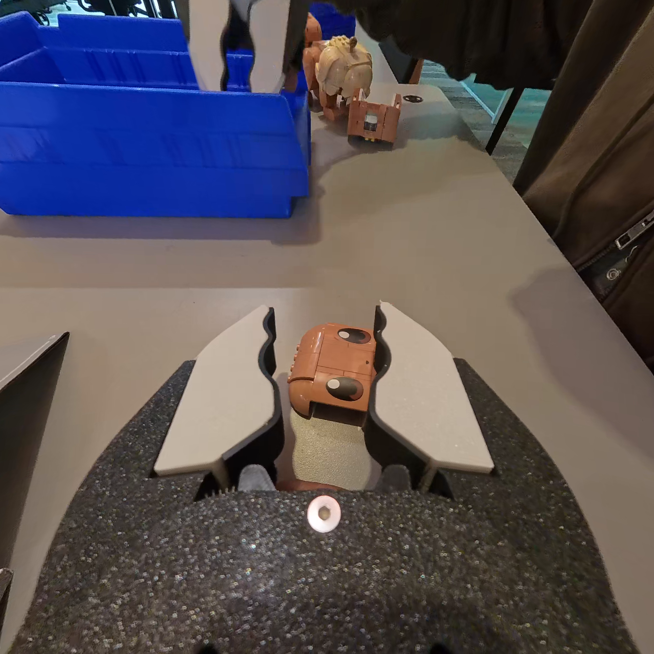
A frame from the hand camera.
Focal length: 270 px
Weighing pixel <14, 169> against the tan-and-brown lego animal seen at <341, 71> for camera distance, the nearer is pixel <14, 169>.
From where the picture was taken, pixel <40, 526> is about 5.1 inches away.
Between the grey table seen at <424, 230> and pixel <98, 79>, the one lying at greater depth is pixel <98, 79>.
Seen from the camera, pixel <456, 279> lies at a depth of 9.3 inches.
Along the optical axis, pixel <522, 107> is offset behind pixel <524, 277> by 92.9 inches.
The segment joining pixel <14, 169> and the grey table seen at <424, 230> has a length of 13.9 inches.
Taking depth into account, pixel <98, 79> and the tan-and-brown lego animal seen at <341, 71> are 11.4 inches apart.
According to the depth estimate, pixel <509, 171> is 75.3 inches from the camera.
